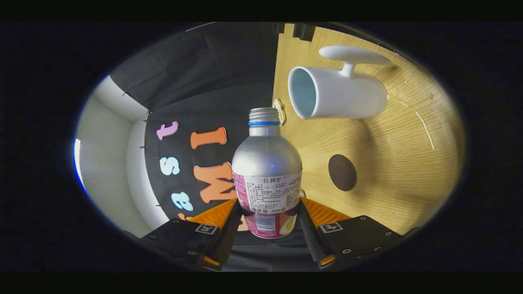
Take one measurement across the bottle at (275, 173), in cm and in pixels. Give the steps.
Actual span ≈ 5.8 cm
Opposite edges: (233, 173), (301, 173)
Span in the image = 301 - 233 = 68 px
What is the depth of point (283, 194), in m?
0.106
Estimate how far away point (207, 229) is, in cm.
7.1
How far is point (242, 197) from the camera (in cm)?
11.5
